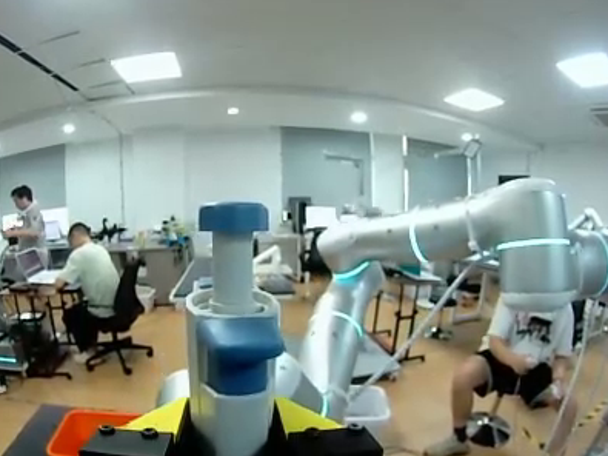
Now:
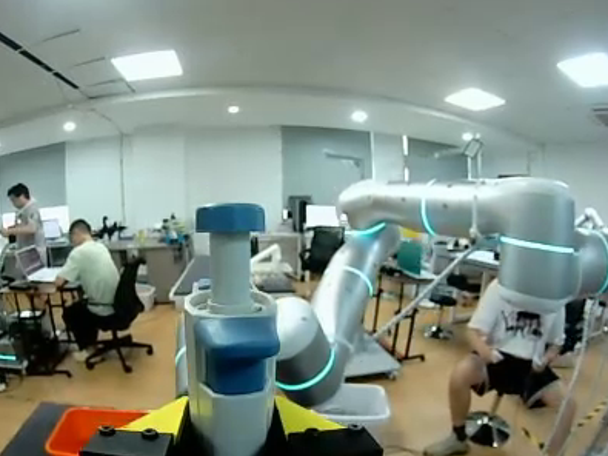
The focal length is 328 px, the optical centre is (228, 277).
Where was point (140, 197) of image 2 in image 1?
[140, 199]
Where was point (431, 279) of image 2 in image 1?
[431, 280]
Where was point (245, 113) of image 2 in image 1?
[244, 114]
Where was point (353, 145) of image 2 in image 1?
[352, 146]
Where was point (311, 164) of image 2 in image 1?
[311, 165]
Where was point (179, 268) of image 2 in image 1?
[179, 270]
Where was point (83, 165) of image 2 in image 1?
[83, 167]
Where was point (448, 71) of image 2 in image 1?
[447, 72]
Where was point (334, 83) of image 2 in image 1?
[333, 85]
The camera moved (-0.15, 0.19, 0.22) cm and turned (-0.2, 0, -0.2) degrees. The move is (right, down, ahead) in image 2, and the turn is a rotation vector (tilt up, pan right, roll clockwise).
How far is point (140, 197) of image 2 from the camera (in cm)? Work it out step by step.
Match in image 1: (140, 199)
Lens distortion: small
Without the rotation = (140, 199) rotated by (0.2, 0, 0.2) degrees = (140, 197)
Shift in x = 140 − 140 = 0 px, too small to triangulate
Depth by eye ≈ 508.1 cm
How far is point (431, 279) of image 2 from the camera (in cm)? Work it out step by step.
Match in image 1: (431, 280)
Lens distortion: too large to triangulate
Depth by eye ≈ 216.6 cm
